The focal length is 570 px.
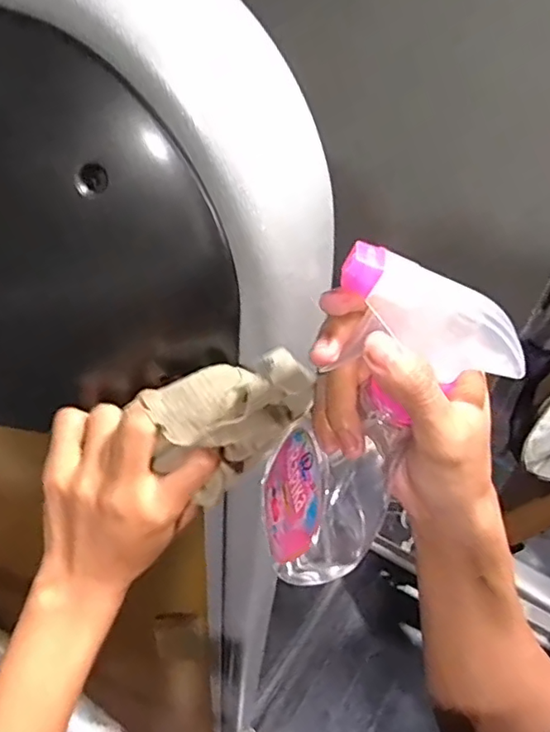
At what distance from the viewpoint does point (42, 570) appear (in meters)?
0.327

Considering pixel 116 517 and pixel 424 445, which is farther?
pixel 116 517

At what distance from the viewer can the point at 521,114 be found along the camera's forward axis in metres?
1.459

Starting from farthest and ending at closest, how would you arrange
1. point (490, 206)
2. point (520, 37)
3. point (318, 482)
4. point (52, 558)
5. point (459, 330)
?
point (490, 206)
point (520, 37)
point (52, 558)
point (318, 482)
point (459, 330)

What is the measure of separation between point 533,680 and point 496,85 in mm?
1453

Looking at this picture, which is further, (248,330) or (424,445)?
(248,330)

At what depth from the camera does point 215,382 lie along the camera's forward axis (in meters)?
0.302

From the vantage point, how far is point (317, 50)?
5.217 feet

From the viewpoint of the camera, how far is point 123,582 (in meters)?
0.331

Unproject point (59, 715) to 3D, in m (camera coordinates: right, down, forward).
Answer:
(-0.120, 0.195, 0.308)

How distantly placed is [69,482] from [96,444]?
0.025 m

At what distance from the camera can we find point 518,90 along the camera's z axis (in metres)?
1.415

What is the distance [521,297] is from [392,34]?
95.6 cm

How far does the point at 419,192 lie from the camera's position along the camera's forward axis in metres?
1.754

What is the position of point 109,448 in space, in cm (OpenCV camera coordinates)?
(-9.2, 4.6, 31.3)

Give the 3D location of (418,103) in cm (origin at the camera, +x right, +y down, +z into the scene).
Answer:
(38.9, -71.4, 158.0)

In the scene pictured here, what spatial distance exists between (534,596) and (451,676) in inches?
48.48

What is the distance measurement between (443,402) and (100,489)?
0.613 ft

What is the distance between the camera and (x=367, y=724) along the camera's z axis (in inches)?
51.84

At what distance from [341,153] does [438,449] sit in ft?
5.639

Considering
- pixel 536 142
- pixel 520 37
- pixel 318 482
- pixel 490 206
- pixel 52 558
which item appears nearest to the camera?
pixel 318 482

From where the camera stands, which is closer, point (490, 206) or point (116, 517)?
point (116, 517)

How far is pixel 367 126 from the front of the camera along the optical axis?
1.701 meters
